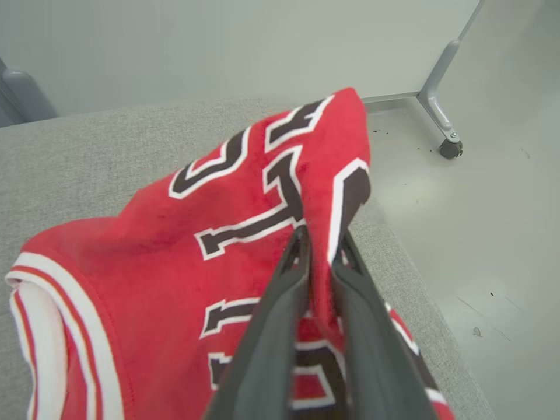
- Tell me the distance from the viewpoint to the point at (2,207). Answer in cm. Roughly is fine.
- 22 cm.
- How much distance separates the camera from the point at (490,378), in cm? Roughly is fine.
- 54 cm.
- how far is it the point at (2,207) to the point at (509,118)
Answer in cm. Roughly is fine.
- 132 cm.
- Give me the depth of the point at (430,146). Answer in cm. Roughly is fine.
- 86 cm.
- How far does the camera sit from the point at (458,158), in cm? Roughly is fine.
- 84 cm.
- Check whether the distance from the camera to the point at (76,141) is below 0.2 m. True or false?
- False.
